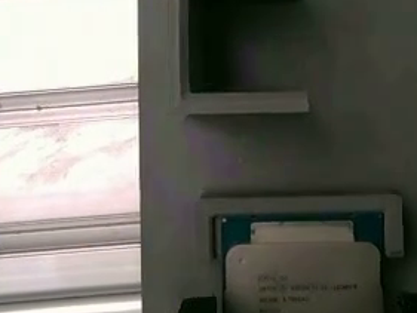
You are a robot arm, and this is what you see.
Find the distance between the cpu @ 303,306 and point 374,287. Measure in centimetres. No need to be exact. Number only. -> 2
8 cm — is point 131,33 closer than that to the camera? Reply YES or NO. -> NO
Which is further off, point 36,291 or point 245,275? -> point 36,291
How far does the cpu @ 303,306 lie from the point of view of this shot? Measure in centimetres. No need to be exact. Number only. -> 16
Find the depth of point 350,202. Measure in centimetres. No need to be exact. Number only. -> 17
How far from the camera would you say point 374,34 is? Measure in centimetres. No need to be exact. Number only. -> 17
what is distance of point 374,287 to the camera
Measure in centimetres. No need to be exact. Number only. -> 16
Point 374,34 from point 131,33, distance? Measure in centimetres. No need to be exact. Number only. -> 7
